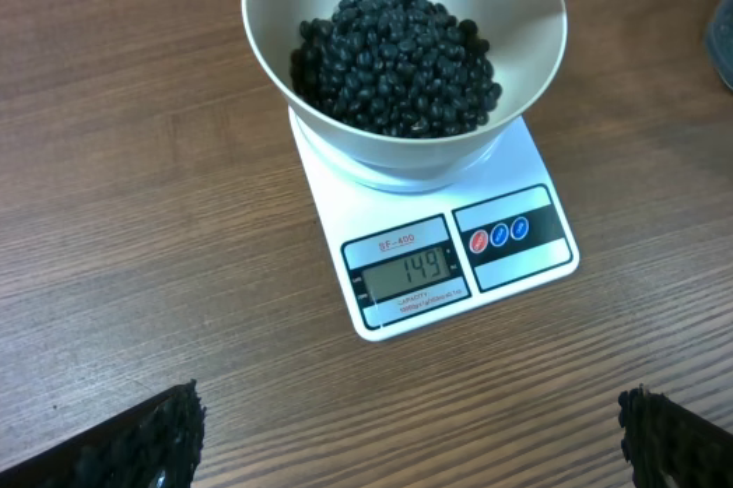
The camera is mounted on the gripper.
For the TCP to reach the white bowl located at <523, 27>, what translation is needed in the TCP frame? Give it in centimetres.
6.1 centimetres to the right, 7.5 centimetres up, 23.7 centimetres forward
how far from the scale located at <448, 238> are the gripper tips right now
Give it in centimetres.
roughly 19.6 centimetres
